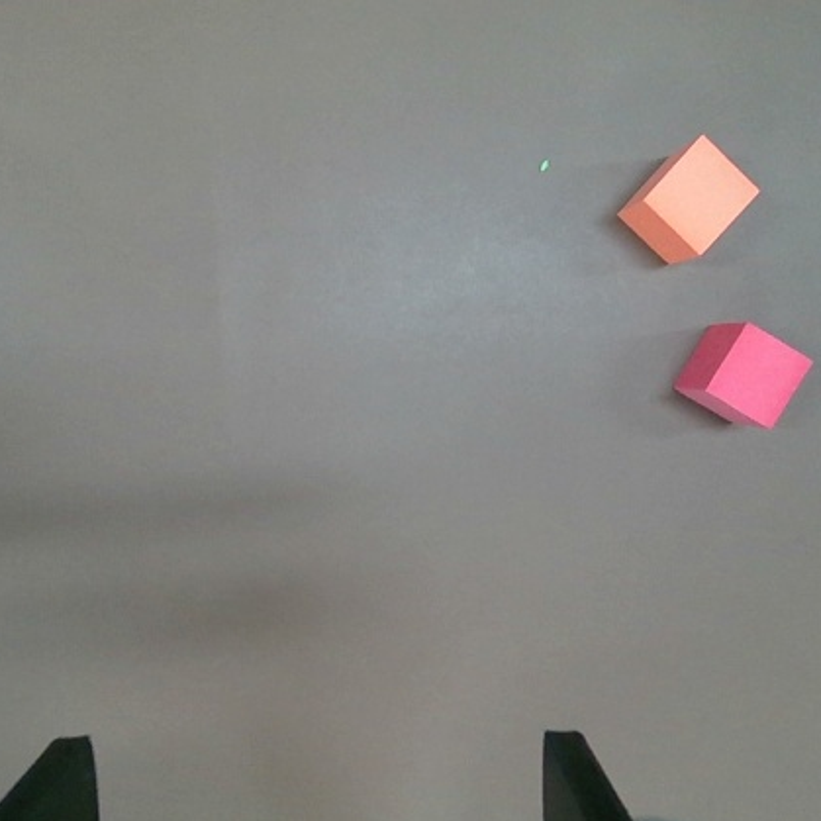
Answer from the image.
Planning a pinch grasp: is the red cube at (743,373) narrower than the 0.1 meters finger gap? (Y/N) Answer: Y
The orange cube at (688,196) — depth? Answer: Approximately 0.546 meters
